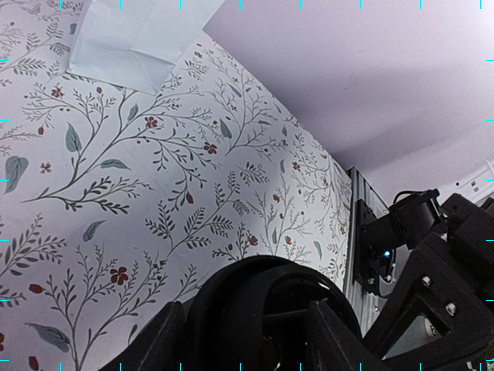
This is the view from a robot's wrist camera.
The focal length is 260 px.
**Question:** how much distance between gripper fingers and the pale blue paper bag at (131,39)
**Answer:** About 9.8 in from the pale blue paper bag at (131,39).

